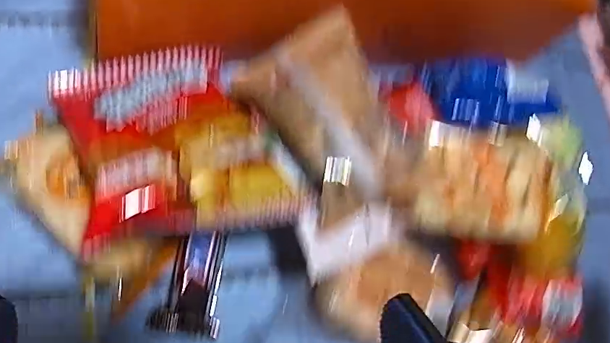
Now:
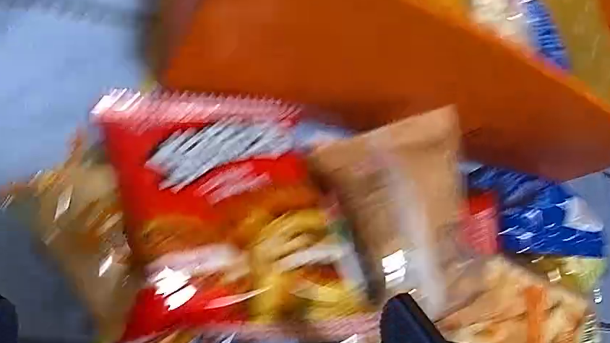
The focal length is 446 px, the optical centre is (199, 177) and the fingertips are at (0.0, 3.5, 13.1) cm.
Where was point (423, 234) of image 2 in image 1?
[343, 119]
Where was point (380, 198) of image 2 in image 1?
[295, 97]
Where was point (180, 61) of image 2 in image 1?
[104, 34]
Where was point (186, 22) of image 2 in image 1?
[97, 0]
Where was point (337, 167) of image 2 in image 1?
[251, 82]
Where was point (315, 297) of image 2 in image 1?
[252, 186]
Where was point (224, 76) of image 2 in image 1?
[144, 36]
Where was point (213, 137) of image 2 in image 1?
[143, 84]
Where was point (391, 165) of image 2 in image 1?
[295, 67]
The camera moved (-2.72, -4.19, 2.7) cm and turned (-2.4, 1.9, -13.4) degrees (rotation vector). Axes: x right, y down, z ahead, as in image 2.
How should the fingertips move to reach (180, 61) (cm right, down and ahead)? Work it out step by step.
Match in image 1: (104, 34)
Lens distortion: too large to triangulate
Depth ≈ 16.4 cm
Right of the camera = (x - centre x) * depth / focal length = (180 - 199) * 16.4 / 446 = -0.7 cm
Down from the camera = (y - centre y) * depth / focal length = (61 - 177) * 16.4 / 446 = -4.3 cm
Offset = (right, down, depth) - fingertips = (-0.7, -4.3, 16.4) - (0.0, 3.5, 13.1) = (-0.7, -7.8, 3.3) cm
Would closing now pinch that exact spot? no
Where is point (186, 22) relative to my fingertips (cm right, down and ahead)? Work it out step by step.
Match in image 1: (97, 0)
Lens distortion: too large to triangulate
Depth ≈ 14.6 cm
Right of the camera ≈ -0.5 cm
Down from the camera ≈ -5.3 cm
Offset = (right, down, depth) - fingertips = (-0.5, -5.3, 14.6) - (0.0, 3.5, 13.1) = (-0.5, -8.8, 1.5) cm
Would closing now pinch that exact spot? no
